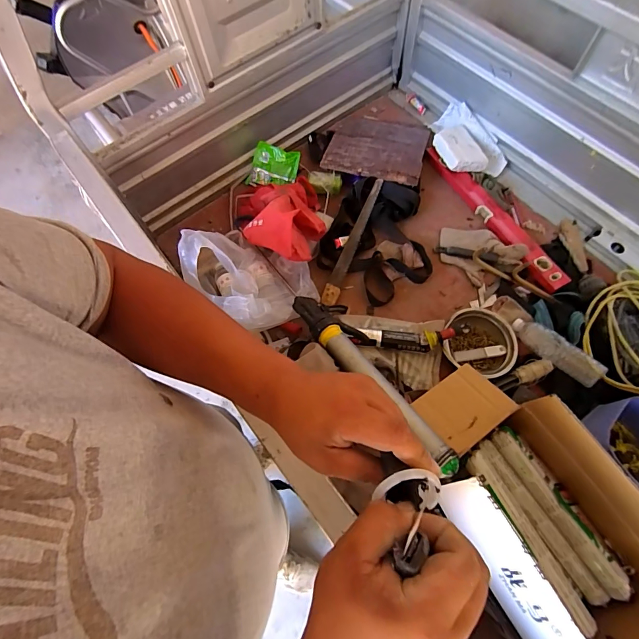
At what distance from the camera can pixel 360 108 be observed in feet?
4.366

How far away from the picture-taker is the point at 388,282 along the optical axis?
40.52 inches

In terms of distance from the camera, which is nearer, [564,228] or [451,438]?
[451,438]

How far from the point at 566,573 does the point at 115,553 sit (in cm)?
79.5

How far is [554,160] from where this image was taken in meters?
1.108

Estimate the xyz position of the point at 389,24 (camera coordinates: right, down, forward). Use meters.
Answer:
(0.225, -0.946, 1.187)

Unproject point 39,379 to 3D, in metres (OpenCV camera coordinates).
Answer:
(-0.171, 0.037, 0.226)

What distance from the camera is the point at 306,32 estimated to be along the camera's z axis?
995mm

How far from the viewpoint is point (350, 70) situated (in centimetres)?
122.4

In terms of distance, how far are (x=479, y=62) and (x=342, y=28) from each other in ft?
1.377

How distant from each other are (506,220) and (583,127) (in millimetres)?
289

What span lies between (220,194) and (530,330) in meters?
1.002

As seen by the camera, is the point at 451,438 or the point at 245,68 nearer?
the point at 451,438

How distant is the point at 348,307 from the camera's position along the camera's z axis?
1.035 meters

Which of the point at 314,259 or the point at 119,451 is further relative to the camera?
the point at 314,259

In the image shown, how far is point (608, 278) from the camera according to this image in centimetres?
100.7

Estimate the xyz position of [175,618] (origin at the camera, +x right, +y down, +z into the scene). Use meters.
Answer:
(-0.099, 0.206, 0.255)

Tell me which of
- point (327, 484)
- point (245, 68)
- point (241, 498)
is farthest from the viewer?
point (245, 68)

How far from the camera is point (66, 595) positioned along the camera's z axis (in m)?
0.204

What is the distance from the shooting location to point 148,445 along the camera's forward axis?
283 mm

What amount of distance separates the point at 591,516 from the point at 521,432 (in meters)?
0.190

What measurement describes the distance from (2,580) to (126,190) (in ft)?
3.367

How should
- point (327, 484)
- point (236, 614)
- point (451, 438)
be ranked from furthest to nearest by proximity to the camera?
point (451, 438), point (327, 484), point (236, 614)
